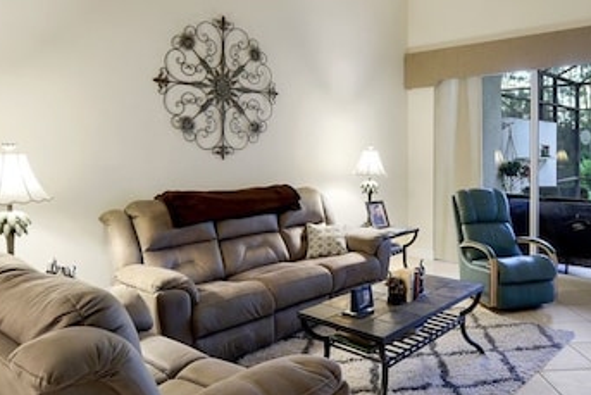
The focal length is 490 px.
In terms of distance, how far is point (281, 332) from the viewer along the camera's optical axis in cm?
341

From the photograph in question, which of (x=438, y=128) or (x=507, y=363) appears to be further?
(x=438, y=128)

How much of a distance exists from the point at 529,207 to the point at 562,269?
0.71 meters

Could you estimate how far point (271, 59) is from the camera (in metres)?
4.41

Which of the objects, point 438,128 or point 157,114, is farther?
point 438,128

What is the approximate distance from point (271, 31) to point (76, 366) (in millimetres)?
3729

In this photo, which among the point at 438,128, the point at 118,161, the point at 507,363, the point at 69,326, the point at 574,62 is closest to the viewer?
the point at 69,326

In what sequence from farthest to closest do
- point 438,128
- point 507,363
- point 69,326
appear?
point 438,128
point 507,363
point 69,326

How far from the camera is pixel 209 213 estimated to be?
367 centimetres

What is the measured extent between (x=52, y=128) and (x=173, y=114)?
2.75 ft

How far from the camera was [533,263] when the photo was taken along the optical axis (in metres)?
3.77

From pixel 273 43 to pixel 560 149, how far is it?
10.3ft

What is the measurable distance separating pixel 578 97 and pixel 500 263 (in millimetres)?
2127

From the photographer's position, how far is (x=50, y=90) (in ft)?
10.8

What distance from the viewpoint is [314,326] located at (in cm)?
272

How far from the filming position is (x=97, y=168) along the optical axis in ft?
11.6

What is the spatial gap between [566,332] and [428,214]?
8.18 ft

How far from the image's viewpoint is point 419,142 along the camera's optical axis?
5.76 meters

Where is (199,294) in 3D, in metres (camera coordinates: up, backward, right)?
(-0.56, -3.09, -0.55)

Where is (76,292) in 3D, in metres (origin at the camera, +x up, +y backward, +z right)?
(-0.24, -1.40, -0.56)

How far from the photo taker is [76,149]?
3.43 m

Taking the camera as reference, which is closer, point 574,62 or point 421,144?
point 574,62

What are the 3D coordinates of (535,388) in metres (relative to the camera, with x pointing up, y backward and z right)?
(-1.05, -2.64, 1.33)
